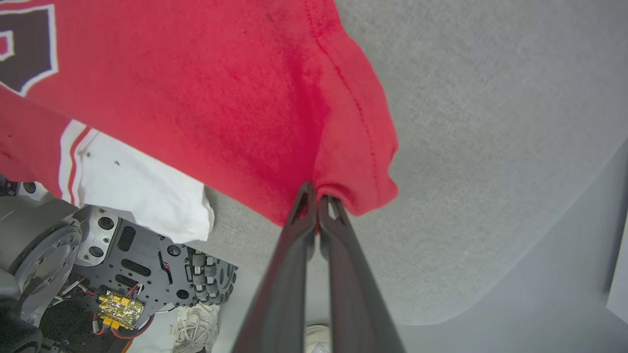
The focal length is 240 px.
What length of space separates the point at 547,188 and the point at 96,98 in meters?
0.375

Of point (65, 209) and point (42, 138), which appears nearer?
point (42, 138)

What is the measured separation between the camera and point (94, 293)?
458 millimetres

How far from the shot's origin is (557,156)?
8.05 inches

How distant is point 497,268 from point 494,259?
1.7cm

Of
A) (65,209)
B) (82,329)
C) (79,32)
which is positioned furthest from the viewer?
(82,329)

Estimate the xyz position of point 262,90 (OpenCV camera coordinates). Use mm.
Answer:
(-33, -54, 159)

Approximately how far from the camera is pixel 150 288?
0.464m

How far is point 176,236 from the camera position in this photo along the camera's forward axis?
0.675ft

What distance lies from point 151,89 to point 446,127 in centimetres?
21.3

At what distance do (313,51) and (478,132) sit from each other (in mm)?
142

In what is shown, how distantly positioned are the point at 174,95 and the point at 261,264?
159 mm

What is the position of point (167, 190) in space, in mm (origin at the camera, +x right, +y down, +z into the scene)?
(-114, 14, 189)

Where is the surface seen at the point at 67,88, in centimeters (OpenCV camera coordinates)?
(-16.6, -5.7, 15.7)

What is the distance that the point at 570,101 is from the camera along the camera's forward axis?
0.188 meters

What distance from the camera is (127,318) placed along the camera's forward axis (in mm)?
483

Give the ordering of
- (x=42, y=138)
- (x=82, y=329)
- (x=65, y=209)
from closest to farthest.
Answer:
(x=42, y=138), (x=65, y=209), (x=82, y=329)

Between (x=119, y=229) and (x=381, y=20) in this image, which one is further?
(x=119, y=229)

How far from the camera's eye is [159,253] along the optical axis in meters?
0.441

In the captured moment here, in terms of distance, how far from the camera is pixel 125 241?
0.432 meters

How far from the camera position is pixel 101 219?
41.2 cm

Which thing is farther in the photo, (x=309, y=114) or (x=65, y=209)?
(x=65, y=209)

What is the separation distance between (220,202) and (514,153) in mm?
250
